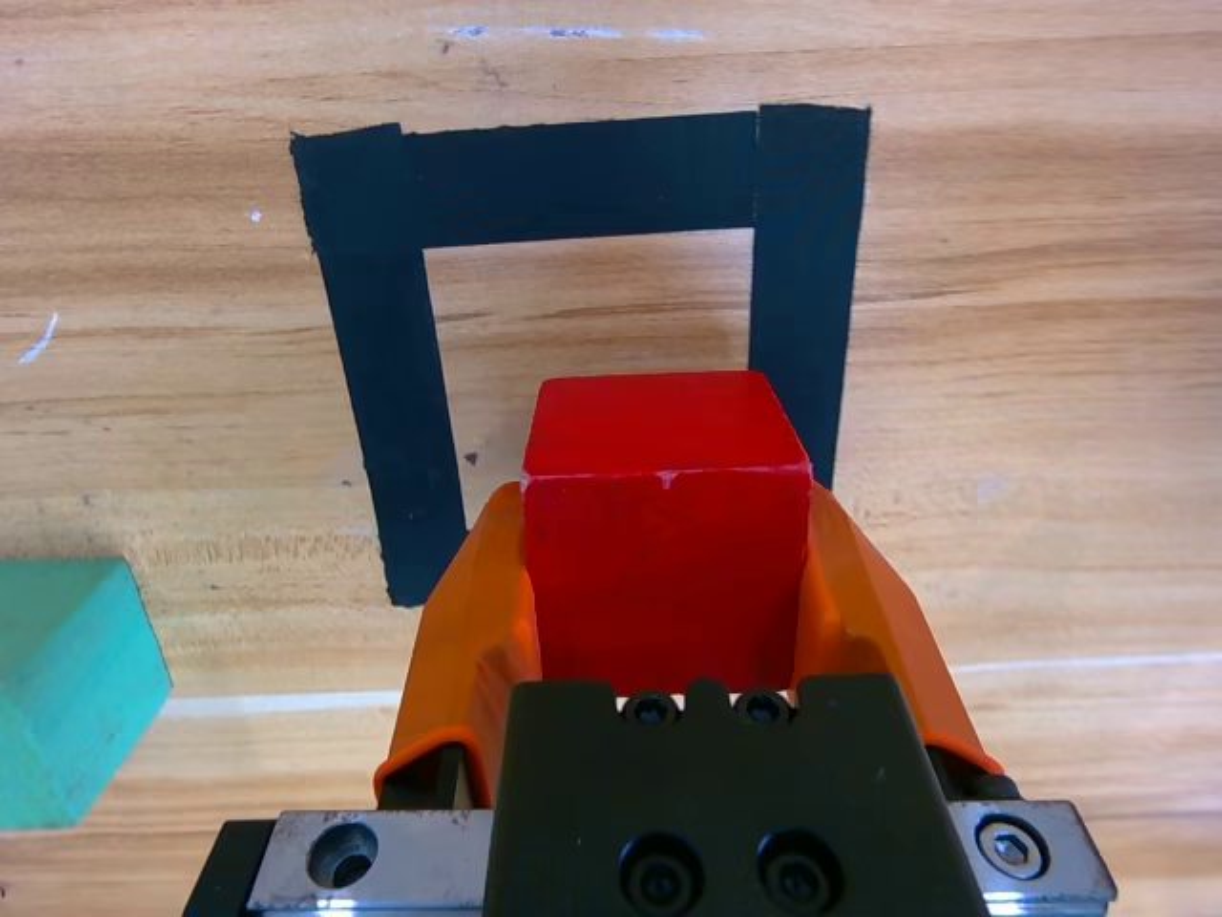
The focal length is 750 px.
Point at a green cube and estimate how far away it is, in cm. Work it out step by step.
Position in the image: (83, 667)
Opposite edges: (85, 560), (85, 812)
Size in pixels = 812 - 560 = 252 px
True size ≈ 5.4 cm
Distance from the camera = focal length × true size / size in pixels = 750 × 5.4 / 252 = 16.1 cm
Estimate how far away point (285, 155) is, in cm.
13.3
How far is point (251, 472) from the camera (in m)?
0.162
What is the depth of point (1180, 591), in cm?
18.0
